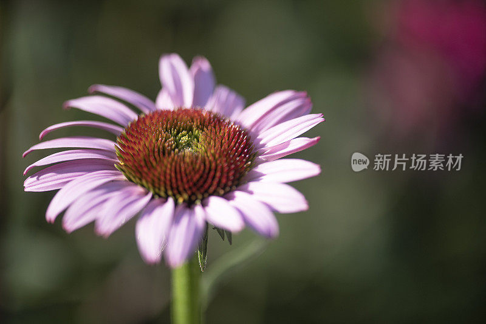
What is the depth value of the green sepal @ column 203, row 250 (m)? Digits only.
0.161
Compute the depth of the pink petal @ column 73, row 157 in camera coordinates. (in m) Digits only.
0.173
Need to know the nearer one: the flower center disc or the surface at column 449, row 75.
flower center disc
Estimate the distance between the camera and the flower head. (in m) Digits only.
0.177
